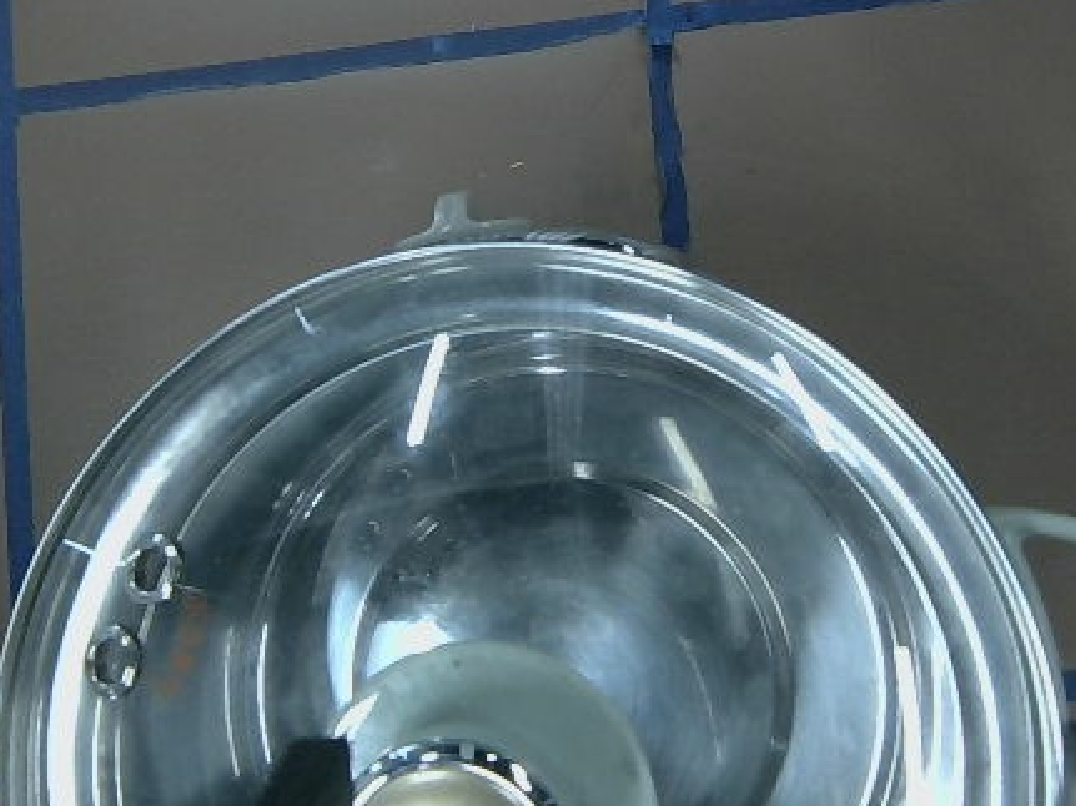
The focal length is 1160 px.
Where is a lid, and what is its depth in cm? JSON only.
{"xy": [565, 480], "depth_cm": 35.1}
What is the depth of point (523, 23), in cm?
41.2
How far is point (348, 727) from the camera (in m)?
0.235
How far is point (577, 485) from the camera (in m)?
0.351
